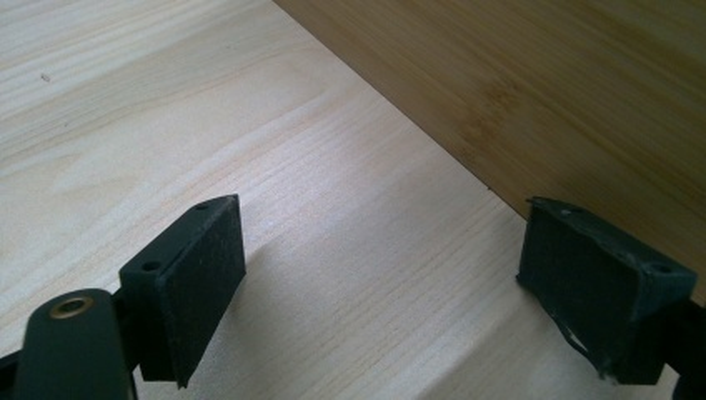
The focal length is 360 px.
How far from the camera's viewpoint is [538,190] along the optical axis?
0.425 feet

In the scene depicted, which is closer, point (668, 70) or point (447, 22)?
point (668, 70)

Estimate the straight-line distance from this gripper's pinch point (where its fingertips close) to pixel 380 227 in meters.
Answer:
0.026

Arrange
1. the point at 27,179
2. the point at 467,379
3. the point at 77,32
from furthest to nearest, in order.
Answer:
the point at 77,32 → the point at 27,179 → the point at 467,379

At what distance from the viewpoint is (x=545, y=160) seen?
0.394 ft

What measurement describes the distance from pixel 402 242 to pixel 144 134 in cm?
12.0

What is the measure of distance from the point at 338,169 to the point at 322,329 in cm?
6.3

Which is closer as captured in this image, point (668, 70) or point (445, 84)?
point (668, 70)

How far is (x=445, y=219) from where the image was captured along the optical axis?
142mm

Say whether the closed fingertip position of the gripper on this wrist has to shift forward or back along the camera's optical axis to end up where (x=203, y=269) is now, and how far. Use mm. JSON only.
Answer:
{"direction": "back", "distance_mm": 36}

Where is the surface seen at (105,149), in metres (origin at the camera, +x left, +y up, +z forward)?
(0.106, 0.022, 0.153)

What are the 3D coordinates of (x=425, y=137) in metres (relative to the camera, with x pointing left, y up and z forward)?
(-0.032, 0.028, 0.159)

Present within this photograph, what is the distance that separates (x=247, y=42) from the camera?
0.185 m

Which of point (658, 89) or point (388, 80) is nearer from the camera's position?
point (658, 89)

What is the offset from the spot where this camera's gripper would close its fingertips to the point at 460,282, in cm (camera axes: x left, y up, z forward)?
(-2.9, -2.2, 1.7)

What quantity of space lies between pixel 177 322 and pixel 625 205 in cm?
12.3

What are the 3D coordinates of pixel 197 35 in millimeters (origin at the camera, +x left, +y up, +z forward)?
(81, 85, 187)

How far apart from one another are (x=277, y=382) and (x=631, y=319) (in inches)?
3.81

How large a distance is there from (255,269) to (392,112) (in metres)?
0.091

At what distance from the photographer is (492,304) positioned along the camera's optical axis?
127 millimetres

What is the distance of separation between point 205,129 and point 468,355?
0.453ft

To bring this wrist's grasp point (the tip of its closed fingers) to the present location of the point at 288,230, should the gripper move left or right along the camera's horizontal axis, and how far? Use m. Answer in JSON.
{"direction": "left", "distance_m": 0.034}

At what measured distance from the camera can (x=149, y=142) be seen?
155mm

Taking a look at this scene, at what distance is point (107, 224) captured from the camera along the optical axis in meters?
0.137

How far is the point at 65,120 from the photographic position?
160 millimetres

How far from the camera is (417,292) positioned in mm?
128

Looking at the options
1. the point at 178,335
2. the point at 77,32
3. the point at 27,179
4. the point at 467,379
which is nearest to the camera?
the point at 178,335
